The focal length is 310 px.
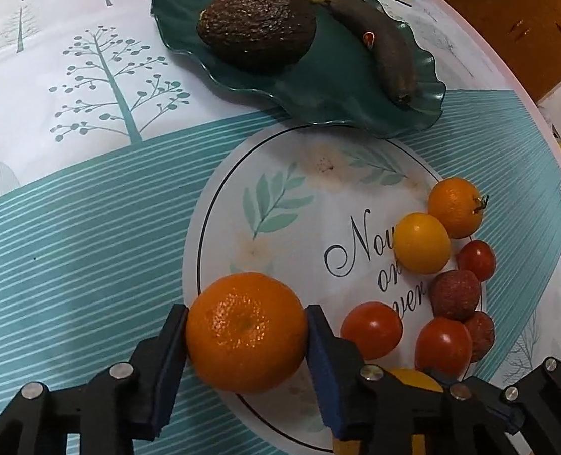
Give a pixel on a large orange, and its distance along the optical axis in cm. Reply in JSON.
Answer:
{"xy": [247, 331], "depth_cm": 9.7}

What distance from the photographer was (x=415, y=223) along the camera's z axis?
153 millimetres

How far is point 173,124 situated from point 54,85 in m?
0.09

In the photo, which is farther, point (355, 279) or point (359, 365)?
point (355, 279)

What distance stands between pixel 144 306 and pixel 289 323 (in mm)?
63

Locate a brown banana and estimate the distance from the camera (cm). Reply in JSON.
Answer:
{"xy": [381, 46], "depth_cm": 20.9}

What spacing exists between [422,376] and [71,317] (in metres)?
0.15

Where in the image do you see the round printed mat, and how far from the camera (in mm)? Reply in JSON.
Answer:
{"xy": [277, 197], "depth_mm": 159}

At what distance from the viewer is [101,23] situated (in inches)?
6.72

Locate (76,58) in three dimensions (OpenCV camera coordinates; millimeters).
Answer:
(-135, -119, 153)

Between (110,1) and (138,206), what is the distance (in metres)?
0.21

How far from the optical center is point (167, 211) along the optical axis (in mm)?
138

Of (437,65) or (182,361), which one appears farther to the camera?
(437,65)

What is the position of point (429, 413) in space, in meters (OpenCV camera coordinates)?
(0.042, 0.049, 0.065)

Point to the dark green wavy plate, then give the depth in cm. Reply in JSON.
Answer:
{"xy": [325, 95], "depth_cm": 19.3}

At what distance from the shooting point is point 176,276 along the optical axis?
0.424 feet

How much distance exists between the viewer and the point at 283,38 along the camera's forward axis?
0.15 metres

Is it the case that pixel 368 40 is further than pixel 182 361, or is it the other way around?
pixel 368 40

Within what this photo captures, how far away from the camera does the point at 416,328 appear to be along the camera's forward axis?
0.521 feet

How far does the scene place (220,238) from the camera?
0.466 feet

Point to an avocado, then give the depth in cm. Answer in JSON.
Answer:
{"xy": [257, 24], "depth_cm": 13.9}

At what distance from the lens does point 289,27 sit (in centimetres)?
14.3
